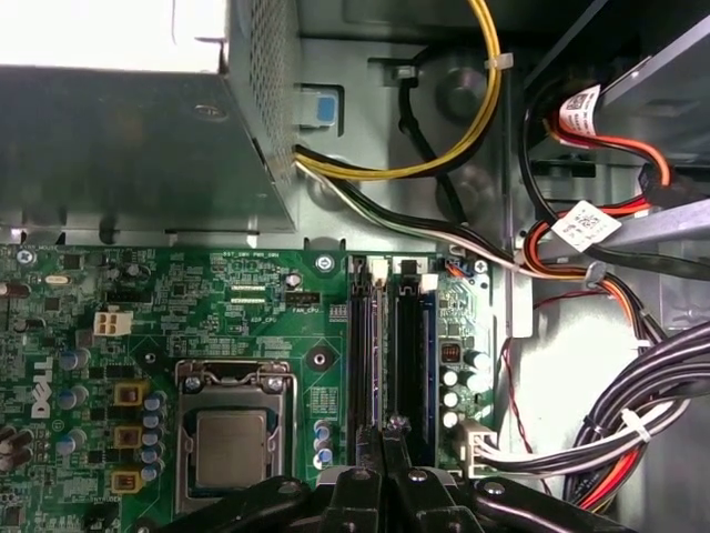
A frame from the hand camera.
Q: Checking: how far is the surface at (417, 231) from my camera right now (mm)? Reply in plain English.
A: Seen from the camera, the surface at (417, 231) lies at a depth of 202 mm.
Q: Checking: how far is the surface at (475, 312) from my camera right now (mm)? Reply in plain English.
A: Seen from the camera, the surface at (475, 312) lies at a depth of 206 mm.
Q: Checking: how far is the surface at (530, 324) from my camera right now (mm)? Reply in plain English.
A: Seen from the camera, the surface at (530, 324) lies at a depth of 213 mm.
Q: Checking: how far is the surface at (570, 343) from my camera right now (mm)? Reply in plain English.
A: Seen from the camera, the surface at (570, 343) lies at a depth of 223 mm.
